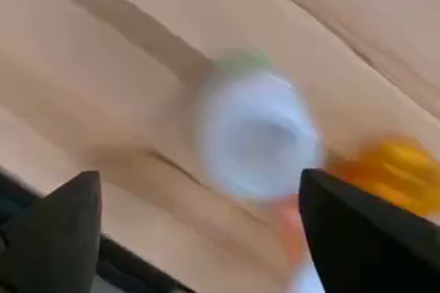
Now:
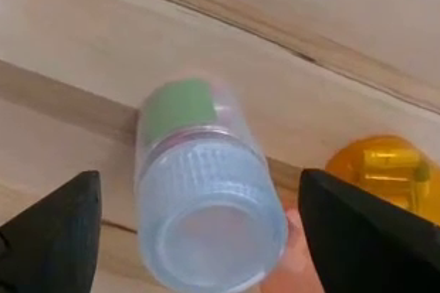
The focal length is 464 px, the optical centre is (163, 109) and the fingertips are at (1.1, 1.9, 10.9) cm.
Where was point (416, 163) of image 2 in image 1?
[429, 167]
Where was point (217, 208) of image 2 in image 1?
[261, 123]
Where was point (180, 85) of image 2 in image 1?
[250, 59]
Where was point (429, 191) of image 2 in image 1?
[435, 193]
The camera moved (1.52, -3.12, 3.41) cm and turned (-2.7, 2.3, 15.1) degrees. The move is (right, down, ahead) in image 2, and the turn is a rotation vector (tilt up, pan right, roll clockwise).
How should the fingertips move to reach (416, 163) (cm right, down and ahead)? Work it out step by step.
Match in image 1: (429, 167)
Lens distortion: small
Without the rotation = (429, 167) rotated by (2.7, -2.3, -15.1) degrees = (408, 77)
Shift in y = 77 - 163 = -86 px
Pixels from centre = 77 - 109 = -32 px
Depth = (focal length × move down - pixels from centre × move ahead) / shift = (464 × (-3.12) - (-32) × 3.41) / (-86) = (-1447.68 - (-109.12)) / (-86) = -1338.56 / (-86) = 15.6 cm
Right of the camera = (x - centre x) × depth / focal length = (416 - 163) × 15.6 / 464 = 8.5 cm
Down from the camera = (y - centre y) × depth / focal length = (163 - 109) × 15.6 / 464 = 1.8 cm
From the fingertips = (right, down, depth) - fingertips = (8.5, 1.8, 15.6) - (1.1, 1.9, 10.9) = (7.4, -0.1, 4.7) cm
Is that point where the fingertips would close? no
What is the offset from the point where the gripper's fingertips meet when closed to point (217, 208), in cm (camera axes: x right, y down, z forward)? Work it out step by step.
Match in image 1: (261, 123)
Lens distortion: small
Without the rotation = (261, 123) rotated by (2.7, -2.3, -15.1) degrees = (239, 78)
Shift in y = 78 - 208 = -130 px
Pixels from centre = 78 - 109 = -31 px
Depth = (focal length × move down - pixels from centre × move ahead) / shift = (464 × (-3.12) - (-31) × 3.41) / (-130) = (-1447.68 - (-105.71)) / (-130) = -1341.97 / (-130) = 10.3 cm
Right of the camera = (x - centre x) × depth / focal length = (217 - 163) × 10.3 / 464 = 1.2 cm
Down from the camera = (y - centre y) × depth / focal length = (208 - 109) × 10.3 / 464 = 2.2 cm
From the fingertips = (right, down, depth) - fingertips = (1.2, 2.2, 10.3) - (1.1, 1.9, 10.9) = (0.1, 0.3, -0.6) cm
Is that point where the fingertips would close? yes
